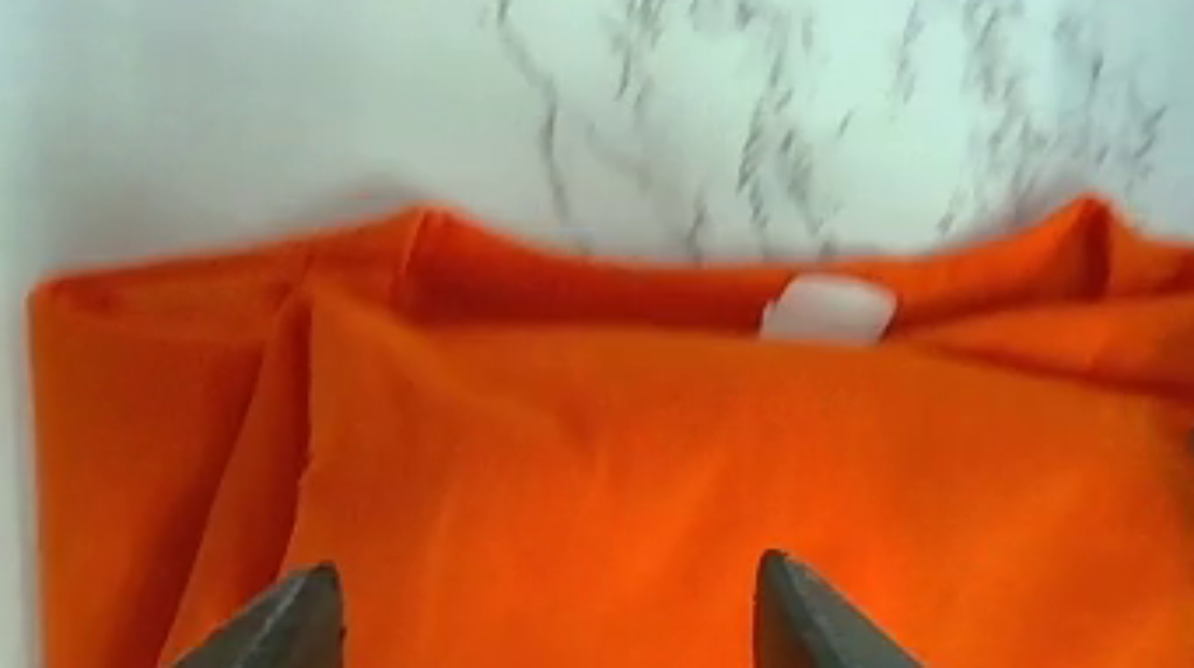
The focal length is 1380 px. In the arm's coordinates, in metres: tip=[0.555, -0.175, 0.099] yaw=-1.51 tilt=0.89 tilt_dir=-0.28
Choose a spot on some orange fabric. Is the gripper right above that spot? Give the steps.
Orange fabric: pixel (551, 456)
Going straight down, the gripper lands at: (428, 549)
Error right in the picture ≈ 0.018 m
Error up in the picture ≈ 0.012 m
Picture right, in the arm's axes = (cos(yaw), sin(yaw)) = (cos(-1.51), sin(-1.51)) = (0.061, -0.998)
Picture up, in the arm's axes = (-sin(yaw), cos(yaw)) = (0.998, 0.061)
Move = error right * picture right + error up * picture up = 0.018 * (0.061, -0.998) + 0.012 * (0.998, 0.061) = (0.013, -0.017) m
Target = tip + move = (0.555, -0.175) + (0.013, -0.017) = (0.568, -0.192) m
Length of the move = sqrt(0.013^2 + (-0.017)^2) = 0.021 m
Lined up (within 0.02 m)? 0.021 >= 0.02, so no
